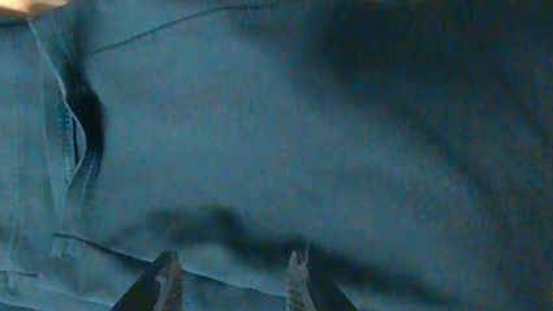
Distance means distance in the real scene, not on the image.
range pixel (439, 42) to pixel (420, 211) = 64 millimetres
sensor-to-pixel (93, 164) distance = 181 millimetres
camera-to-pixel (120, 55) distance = 169 millimetres
